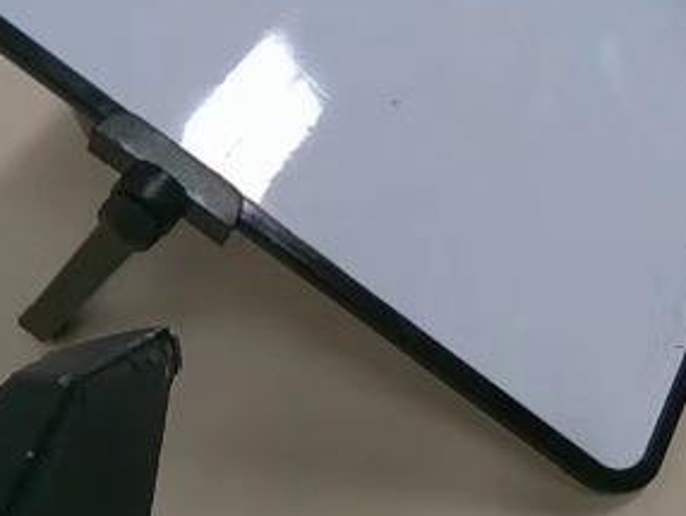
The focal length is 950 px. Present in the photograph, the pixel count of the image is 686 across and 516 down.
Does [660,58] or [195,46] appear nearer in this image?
[195,46]

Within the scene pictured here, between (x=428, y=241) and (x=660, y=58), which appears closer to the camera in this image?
(x=428, y=241)

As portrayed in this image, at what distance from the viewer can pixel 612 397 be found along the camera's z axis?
20.1cm

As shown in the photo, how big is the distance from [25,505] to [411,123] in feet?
0.51

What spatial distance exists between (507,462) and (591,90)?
9.5cm

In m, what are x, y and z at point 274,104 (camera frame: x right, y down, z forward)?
(-0.014, -0.032, 0.198)

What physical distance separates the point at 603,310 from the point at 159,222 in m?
0.10

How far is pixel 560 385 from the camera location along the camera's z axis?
7.79 inches

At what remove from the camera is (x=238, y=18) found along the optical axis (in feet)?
0.67

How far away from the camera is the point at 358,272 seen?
19.1 cm

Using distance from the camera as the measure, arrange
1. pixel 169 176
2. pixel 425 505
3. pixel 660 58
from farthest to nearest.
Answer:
pixel 660 58
pixel 425 505
pixel 169 176

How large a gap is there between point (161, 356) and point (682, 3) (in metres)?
0.21

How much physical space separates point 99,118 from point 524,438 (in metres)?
0.10

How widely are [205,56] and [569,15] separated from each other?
0.10 m

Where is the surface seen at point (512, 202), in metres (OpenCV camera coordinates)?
(0.038, -0.012, 0.212)

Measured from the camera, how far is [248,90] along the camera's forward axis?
0.20 m

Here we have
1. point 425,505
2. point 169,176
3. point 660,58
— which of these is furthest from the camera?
point 660,58

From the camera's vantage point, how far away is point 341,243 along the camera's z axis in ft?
0.63

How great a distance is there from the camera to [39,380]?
0.08 m

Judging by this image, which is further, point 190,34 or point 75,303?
point 75,303

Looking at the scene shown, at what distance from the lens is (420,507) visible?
0.21m

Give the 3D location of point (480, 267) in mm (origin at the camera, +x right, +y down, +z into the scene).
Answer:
(30, 2, 202)

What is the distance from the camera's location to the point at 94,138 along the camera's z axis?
7.08 inches
